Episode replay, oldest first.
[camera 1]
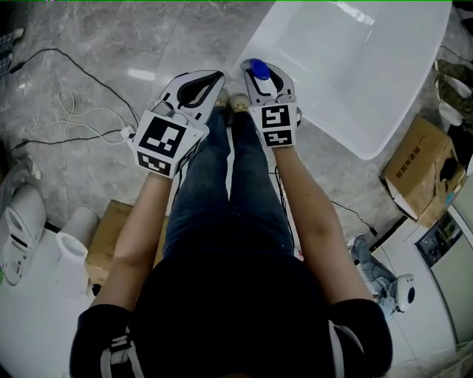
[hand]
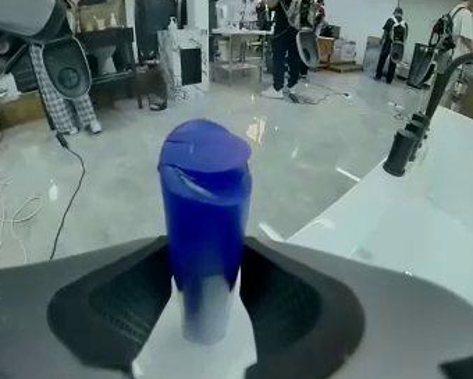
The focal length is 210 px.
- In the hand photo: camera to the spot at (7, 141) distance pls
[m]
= 1.37
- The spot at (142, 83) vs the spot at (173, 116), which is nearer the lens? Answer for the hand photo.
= spot at (173, 116)
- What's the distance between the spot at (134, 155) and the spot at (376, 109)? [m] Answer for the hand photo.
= 2.91
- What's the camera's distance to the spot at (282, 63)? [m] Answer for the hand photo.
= 2.25
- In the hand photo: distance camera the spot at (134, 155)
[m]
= 1.41
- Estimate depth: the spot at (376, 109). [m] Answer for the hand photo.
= 2.43
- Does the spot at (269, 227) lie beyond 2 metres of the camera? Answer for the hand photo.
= no
